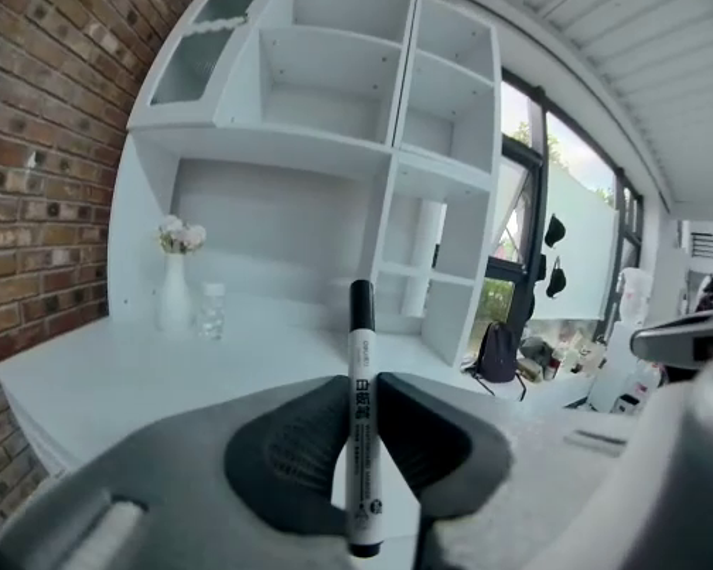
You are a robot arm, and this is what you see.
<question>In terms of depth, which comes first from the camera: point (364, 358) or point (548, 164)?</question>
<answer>Point (364, 358) is in front.</answer>
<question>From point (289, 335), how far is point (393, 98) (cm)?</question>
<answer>It comes to 68.7 cm.</answer>
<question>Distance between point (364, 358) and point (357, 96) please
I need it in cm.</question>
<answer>Around 83.7 cm.</answer>
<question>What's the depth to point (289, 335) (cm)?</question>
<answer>That's 61.3 cm.</answer>
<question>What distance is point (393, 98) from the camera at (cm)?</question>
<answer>That's 38.5 cm.</answer>
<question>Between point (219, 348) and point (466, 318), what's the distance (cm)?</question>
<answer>61.6 cm or so.</answer>
